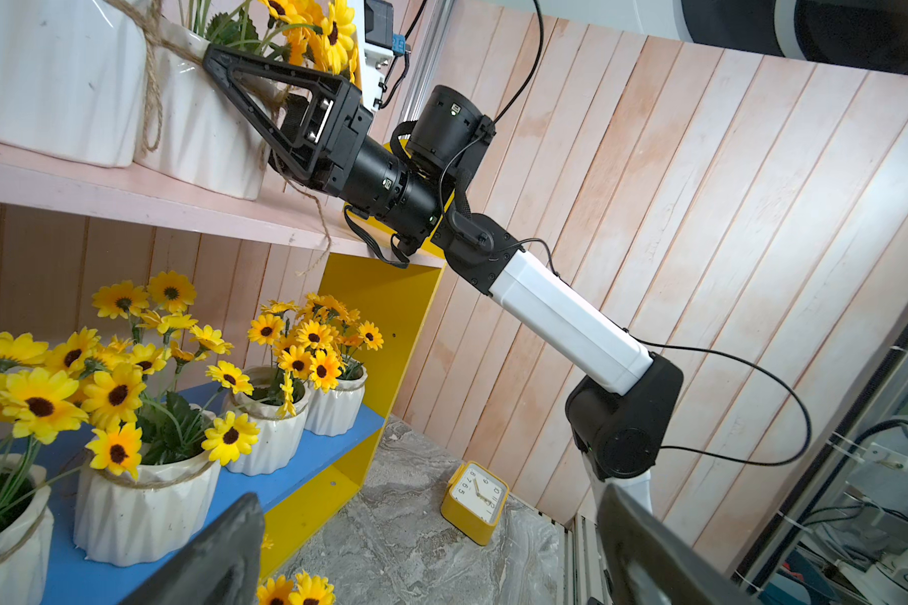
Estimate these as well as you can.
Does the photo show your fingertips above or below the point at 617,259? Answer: below
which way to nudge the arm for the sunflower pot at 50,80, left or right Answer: left
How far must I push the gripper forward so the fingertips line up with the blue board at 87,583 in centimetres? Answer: 6.7
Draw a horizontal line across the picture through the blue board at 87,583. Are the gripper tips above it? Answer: yes
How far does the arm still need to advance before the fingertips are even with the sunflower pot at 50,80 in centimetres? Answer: 9.5
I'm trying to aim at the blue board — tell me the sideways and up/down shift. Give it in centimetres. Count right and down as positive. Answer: -23.8, 17.6
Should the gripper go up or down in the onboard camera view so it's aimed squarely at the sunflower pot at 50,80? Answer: up
